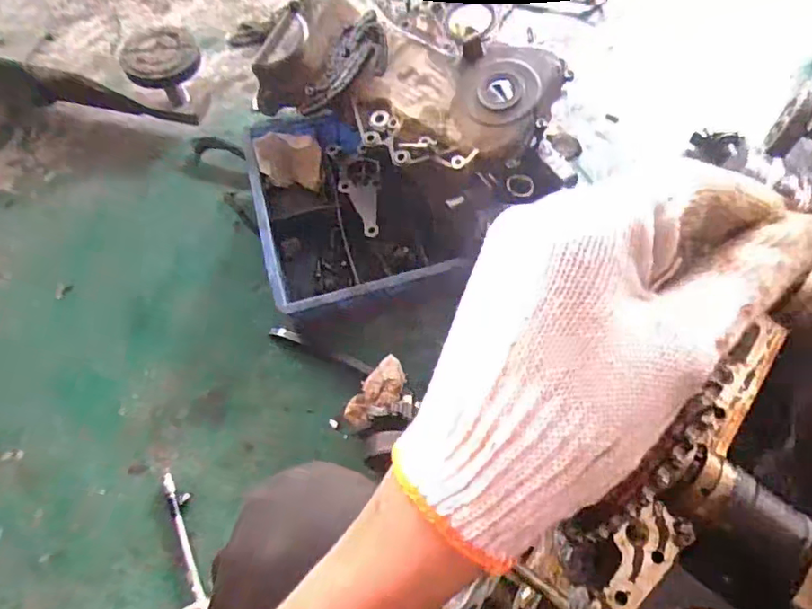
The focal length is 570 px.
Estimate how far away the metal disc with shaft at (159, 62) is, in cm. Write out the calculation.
Opposite edges: (118, 60), (201, 60)
Real span ≈ 13.7 cm
Span in the image = 201 − 118 = 83 px
Distance from the camera = focal length × real span ÷ span in the image = 570 × 13.7 ÷ 83 = 94.1 cm
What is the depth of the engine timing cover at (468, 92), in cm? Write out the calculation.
Opposite edges: (352, 91), (550, 114)
Real span ≈ 27.4 cm
Span in the image = √((550 − 352)² + (114 − 91)²) = 199 px
Distance from the camera = focal length × real span ÷ span in the image = 570 × 27.4 ÷ 199 = 78.5 cm
